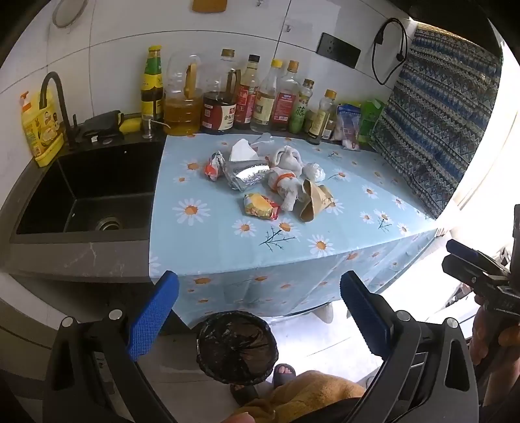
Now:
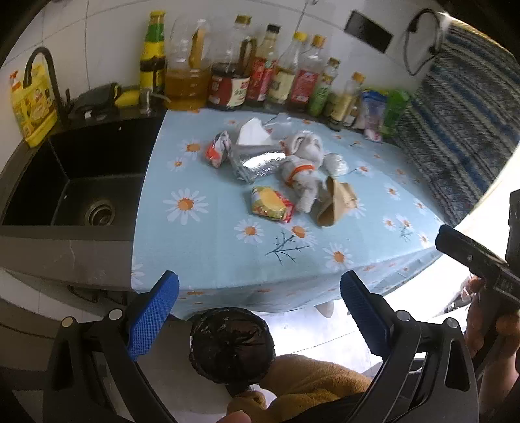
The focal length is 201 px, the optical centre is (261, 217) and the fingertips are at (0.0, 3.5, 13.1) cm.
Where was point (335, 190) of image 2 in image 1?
[311, 190]
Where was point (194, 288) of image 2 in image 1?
[201, 273]
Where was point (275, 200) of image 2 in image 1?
[263, 203]
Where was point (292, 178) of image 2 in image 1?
[277, 185]
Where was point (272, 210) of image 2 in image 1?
[261, 210]
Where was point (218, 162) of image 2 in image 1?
[215, 177]
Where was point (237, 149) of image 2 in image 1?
[230, 164]
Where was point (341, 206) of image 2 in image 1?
[318, 203]
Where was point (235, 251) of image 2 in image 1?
[233, 243]
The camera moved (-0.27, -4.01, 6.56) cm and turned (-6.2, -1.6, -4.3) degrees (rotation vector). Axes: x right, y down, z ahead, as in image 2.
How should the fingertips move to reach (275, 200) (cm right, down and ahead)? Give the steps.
In image 1: (263, 203)
Lens distortion: small
Corrected for the turn = (263, 203) rotated by (6.2, 1.6, 4.3) degrees = (271, 181)
Shift in y = 181 - 200 = -19 px
Pixels from centre = 181 - 217 = -36 px
Depth = (focal length · move down - pixels from centre · move ahead) / shift = (201 · (-4.01) - (-36) · 6.56) / (-19) = (-806.01 - (-236.16)) / (-19) = -569.85 / (-19) = 30.0 cm
Right of the camera = (x - centre x) · depth / focal length = (275 - 261) · 30.0 / 201 = 2.1 cm
Down from the camera = (y - centre y) · depth / focal length = (200 - 217) · 30.0 / 201 = -2.5 cm
Offset = (right, down, depth) - fingertips = (2.1, -2.5, 30.0) - (0.0, 3.5, 13.1) = (2.1, -6.0, 16.9) cm
Would the fingertips close on that exact spot? no
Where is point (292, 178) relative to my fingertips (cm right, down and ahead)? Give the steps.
In image 1: (277, 185)
Lens distortion: small
Corrected for the turn = (277, 185) rotated by (6.2, 1.6, 4.3) degrees = (286, 164)
Shift in y = 164 - 178 = -14 px
Pixels from centre = 164 - 217 = -53 px
Depth = (focal length · move down - pixels from centre · move ahead) / shift = (201 · (-4.01) - (-53) · 6.56) / (-14) = (-806.01 - (-347.68)) / (-14) = -458.33 / (-14) = 32.7 cm
Right of the camera ≈ 5.2 cm
Down from the camera ≈ -6.5 cm
Offset = (right, down, depth) - fingertips = (5.2, -6.5, 32.7) - (0.0, 3.5, 13.1) = (5.2, -10.0, 19.6) cm
Would the fingertips close on that exact spot? no
